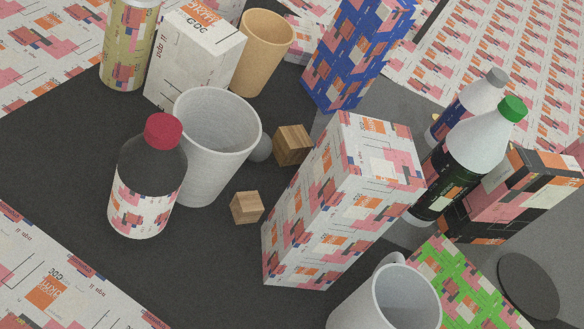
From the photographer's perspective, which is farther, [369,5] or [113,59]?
[369,5]

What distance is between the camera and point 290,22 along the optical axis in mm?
811

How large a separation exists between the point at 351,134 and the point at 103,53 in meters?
0.334

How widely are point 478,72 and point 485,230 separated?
1.876 metres

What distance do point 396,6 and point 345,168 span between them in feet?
1.015

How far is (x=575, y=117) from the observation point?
2.458 metres

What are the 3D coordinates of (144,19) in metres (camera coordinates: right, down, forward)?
(-0.160, -0.156, 0.541)

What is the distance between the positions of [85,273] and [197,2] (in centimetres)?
73.4

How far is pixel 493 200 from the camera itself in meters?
0.605

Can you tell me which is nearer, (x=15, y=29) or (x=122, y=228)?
(x=122, y=228)

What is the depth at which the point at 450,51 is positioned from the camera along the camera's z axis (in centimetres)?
237.5

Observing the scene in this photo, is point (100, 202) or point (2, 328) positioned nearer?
point (100, 202)

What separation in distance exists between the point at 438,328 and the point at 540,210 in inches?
11.02

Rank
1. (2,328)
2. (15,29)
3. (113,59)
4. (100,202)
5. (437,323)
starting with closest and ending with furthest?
(437,323), (100,202), (113,59), (2,328), (15,29)

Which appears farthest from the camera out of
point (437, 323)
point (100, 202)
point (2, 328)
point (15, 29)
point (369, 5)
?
point (15, 29)

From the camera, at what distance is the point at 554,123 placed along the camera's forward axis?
2340mm

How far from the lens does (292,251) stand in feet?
1.574

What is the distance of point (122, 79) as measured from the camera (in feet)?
1.968

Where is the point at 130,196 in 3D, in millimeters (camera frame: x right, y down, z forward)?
(-143, 28, 441)

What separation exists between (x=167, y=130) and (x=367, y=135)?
0.167 meters

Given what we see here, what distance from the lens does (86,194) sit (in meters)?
0.516

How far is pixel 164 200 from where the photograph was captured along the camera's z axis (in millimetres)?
452

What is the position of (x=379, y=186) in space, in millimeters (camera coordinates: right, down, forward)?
(71, 18, 406)
